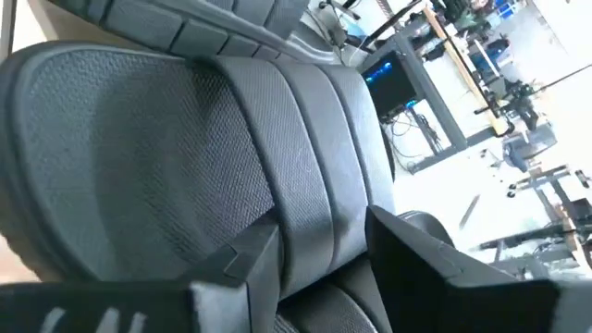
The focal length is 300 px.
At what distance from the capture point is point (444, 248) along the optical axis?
73 millimetres

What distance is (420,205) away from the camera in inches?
107.99

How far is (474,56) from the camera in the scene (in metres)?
2.730

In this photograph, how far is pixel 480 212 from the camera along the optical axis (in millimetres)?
3350

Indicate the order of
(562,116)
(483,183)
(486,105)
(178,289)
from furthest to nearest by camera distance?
(483,183)
(562,116)
(486,105)
(178,289)

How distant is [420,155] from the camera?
3014 mm

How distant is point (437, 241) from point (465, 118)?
3.047 metres

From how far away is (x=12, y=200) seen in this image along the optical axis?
0.090m

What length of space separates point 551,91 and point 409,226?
154.12 inches

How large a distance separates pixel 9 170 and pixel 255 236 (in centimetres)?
7.7

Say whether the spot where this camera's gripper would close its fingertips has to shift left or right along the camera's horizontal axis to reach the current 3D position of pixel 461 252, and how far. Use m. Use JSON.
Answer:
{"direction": "right", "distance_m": 0.027}

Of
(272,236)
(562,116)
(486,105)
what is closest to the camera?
(272,236)

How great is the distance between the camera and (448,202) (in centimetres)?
318.4

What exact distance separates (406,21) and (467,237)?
7.541 feet

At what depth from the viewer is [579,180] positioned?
2960 mm

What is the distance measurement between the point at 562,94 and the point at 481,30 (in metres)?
1.087

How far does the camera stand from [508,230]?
2.991 metres

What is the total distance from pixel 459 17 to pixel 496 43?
2.170 ft

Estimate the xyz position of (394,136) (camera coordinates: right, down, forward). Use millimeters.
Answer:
(885, -295, 2875)

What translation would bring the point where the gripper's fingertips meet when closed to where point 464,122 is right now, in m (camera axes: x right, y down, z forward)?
(1.475, -0.426, 2.614)

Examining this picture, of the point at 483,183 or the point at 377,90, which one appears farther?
the point at 483,183

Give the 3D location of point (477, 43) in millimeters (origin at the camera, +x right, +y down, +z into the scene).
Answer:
(1631, -1155, 2759)

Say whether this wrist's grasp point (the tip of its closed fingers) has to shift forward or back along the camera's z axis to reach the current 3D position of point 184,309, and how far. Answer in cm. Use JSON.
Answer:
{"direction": "back", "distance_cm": 7.4}

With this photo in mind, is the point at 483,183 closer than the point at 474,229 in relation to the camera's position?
No

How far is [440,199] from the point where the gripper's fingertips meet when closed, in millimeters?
3311

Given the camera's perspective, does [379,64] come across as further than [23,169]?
Yes

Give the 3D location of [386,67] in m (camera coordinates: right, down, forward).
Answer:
(0.723, -0.863, 2.576)
